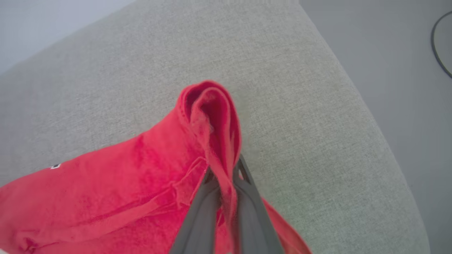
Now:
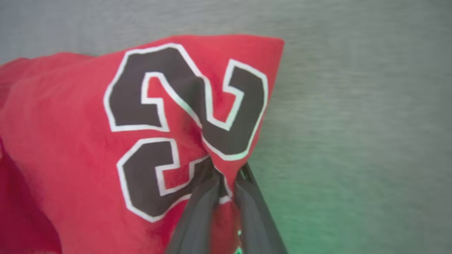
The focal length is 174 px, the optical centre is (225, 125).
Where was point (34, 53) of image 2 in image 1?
out of view
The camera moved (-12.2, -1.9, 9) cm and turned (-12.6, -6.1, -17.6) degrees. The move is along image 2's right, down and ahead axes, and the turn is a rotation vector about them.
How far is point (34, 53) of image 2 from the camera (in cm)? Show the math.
Same point in image 1: out of view, so can't triangulate
Estimated depth ≈ 15.4 cm
